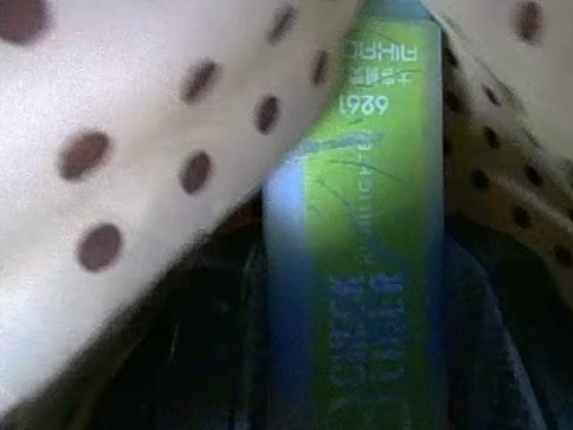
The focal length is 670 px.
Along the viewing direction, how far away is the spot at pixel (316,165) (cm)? Approx. 8.2 cm.
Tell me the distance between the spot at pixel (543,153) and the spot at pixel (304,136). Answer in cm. Approx. 3.0 cm.
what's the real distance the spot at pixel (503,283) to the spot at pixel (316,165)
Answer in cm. Approx. 2.6 cm.
